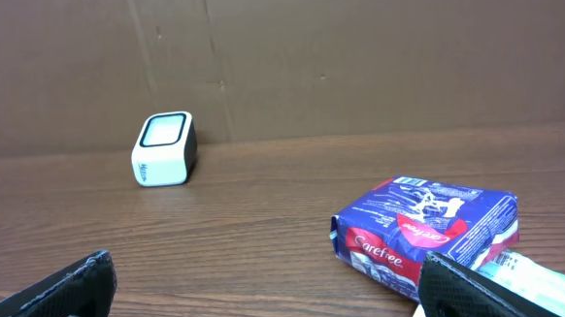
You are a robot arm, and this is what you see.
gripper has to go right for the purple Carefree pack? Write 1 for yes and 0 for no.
1
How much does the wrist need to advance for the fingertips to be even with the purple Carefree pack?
159 mm.
